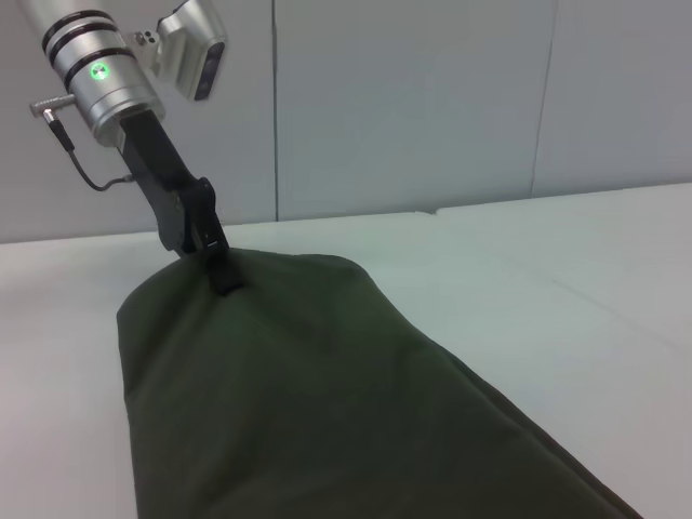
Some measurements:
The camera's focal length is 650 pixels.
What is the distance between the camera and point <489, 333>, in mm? roughly 542 mm
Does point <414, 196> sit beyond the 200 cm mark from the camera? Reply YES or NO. NO
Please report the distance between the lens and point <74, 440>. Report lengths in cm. roughly 39.6 cm
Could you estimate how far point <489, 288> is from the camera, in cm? roughly 63.6 cm
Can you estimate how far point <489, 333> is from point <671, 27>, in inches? roughly 26.3 in
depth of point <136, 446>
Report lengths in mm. roughly 372 mm
